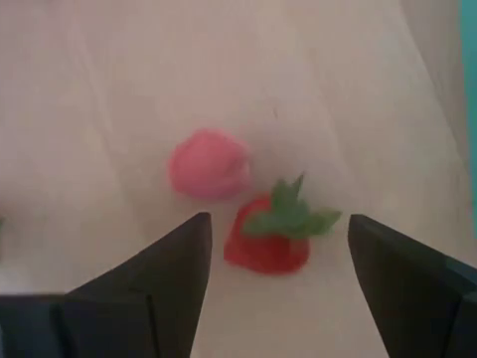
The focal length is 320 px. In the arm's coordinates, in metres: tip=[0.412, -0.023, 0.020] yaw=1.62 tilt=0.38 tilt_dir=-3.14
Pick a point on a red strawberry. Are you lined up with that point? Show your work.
Red strawberry: at (270, 234)
Going straight down, the gripper lands at: (280, 225)
Gap right in the image ≈ -0.003 m
Gap up in the image ≈ -0.003 m
Image right, in the arm's axes = (cos(yaw), sin(yaw)) = (cos(1.62), sin(1.62)) = (-0.049, 0.999)
Image up, in the arm's axes = (-sin(yaw), cos(yaw)) = (-0.999, -0.049)
Move = gap right × image right + gap up × image up = -0.003 × (-0.049, 0.999) + (-0.003) × (-0.999, -0.049) = (0.003, -0.003) m
Goal = tip + move = (0.412, -0.023) + (0.003, -0.003) = (0.415, -0.026) m
Distance to move = √(0.003² + (-0.003)²) = 0.004 m
Lined up (within 0.02 m)? 0.004 < 0.02, so yes
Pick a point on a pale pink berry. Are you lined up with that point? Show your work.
Pale pink berry: at (208, 164)
Going straight down, the gripper lands at: (280, 225)
Gap right in the image ≈ -0.027 m
Gap up in the image ≈ 0.023 m
Image right, in the arm's axes = (cos(yaw), sin(yaw)) = (cos(1.62), sin(1.62)) = (-0.049, 0.999)
Image up, in the arm's axes = (-sin(yaw), cos(yaw)) = (-0.999, -0.049)
Move = gap right × image right + gap up × image up = -0.027 × (-0.049, 0.999) + 0.023 × (-0.999, -0.049) = (-0.022, -0.028) m
Goal = tip + move = (0.412, -0.023) + (-0.022, -0.028) = (0.390, -0.051) m
Distance to move = √((-0.022)² + (-0.028)²) = 0.036 m
Lined up (within 0.02 m)? 0.036 ≥ 0.02, so no
